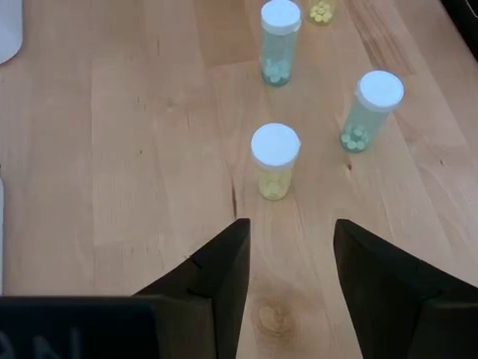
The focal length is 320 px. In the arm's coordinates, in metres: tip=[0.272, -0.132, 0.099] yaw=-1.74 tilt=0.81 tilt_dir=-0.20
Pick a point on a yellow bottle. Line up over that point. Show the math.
Yellow bottle: at (275, 159)
Going straight down, the gripper lands at: (273, 288)
Gap right in the image: about -0.002 m
Gap up in the image: about 0.060 m
Image right, in the arm's axes = (cos(yaw), sin(yaw)) = (cos(-1.74), sin(-1.74)) = (-0.168, -0.986)
Image up, in the arm's axes = (-sin(yaw), cos(yaw)) = (0.986, -0.168)
Move = gap right * image right + gap up * image up = -0.002 * (-0.168, -0.986) + 0.060 * (0.986, -0.168) = (0.059, -0.008) m
New position = tip + move = (0.272, -0.132) + (0.059, -0.008) = (0.331, -0.140) m
Distance to move = sqrt(0.059^2 + (-0.008)^2) = 0.060 m
Already lined up (within 0.02 m)? 0.060 >= 0.02, so no
